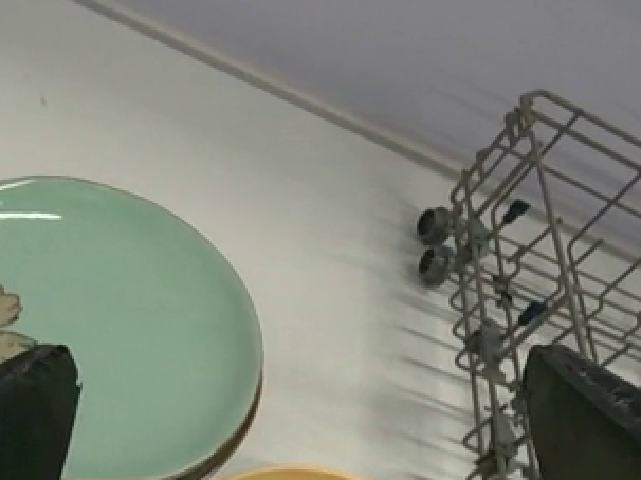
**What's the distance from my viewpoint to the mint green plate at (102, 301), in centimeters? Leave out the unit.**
46.6

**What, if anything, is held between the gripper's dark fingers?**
Nothing

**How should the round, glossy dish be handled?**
Gently by the rim, without dropping it

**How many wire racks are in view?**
One

